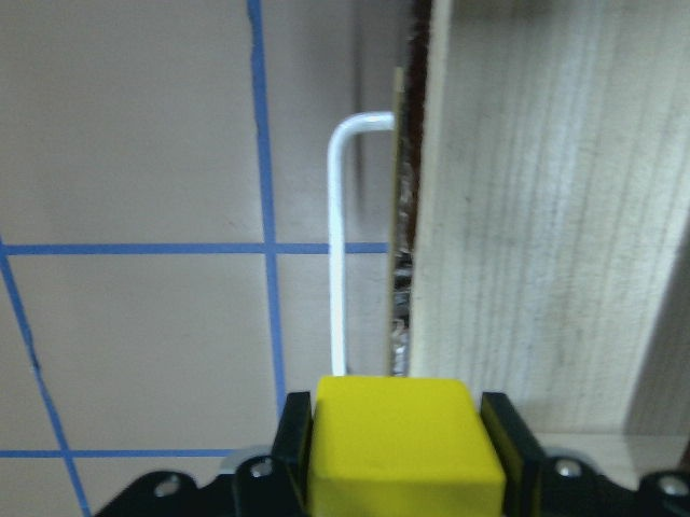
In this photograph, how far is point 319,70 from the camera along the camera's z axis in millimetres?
364

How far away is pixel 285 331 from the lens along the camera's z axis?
45.2 centimetres

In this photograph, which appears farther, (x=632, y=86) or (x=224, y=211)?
(x=224, y=211)

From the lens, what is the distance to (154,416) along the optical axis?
496 mm

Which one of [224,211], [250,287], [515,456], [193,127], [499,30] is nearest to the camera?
[515,456]

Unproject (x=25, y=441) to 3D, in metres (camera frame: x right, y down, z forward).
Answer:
(-0.333, 0.187, 0.508)

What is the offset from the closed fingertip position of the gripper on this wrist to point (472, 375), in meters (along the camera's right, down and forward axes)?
(0.064, 0.036, 0.161)

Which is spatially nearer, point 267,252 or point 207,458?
point 267,252

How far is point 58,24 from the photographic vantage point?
0.353 m

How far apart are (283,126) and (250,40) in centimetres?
6.3

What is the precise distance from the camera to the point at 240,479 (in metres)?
0.101

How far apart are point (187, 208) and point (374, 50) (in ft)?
0.624

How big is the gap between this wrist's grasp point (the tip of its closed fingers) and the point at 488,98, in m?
0.163

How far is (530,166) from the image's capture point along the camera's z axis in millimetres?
270

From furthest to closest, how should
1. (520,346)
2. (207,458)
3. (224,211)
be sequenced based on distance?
(207,458)
(224,211)
(520,346)

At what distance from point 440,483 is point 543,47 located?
0.216 m

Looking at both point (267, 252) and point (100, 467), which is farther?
point (100, 467)

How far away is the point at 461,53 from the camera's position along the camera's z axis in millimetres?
246

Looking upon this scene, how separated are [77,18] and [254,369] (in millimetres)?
314

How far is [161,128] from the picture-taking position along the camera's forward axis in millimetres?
381

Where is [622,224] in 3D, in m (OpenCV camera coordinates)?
(0.151, -0.018, 0.284)

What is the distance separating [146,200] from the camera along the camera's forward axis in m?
0.404

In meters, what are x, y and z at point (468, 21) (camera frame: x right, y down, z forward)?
(0.055, -0.114, 0.242)

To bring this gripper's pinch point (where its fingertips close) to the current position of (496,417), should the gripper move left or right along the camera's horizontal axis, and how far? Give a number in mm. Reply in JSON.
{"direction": "right", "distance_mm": 26}

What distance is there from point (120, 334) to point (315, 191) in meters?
0.225

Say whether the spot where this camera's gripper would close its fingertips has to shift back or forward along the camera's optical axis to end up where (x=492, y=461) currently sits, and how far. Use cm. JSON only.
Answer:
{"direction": "back", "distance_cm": 3.8}

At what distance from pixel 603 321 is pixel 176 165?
1.057ft
